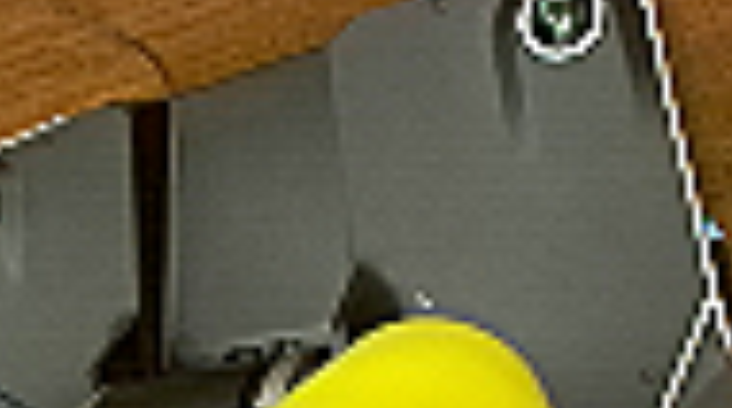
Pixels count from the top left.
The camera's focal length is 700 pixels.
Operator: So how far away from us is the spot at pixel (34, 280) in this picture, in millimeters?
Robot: Around 633 millimeters.
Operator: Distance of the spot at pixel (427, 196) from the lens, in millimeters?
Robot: Estimated at 471 millimeters.
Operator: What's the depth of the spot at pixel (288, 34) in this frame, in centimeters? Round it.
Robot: It's roughly 84 centimeters from the lens.
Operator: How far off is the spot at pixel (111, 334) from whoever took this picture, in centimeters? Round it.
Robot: Looks like 58 centimeters.
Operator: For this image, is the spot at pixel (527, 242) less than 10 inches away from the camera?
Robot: No.
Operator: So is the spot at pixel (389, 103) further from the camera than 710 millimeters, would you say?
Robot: No.
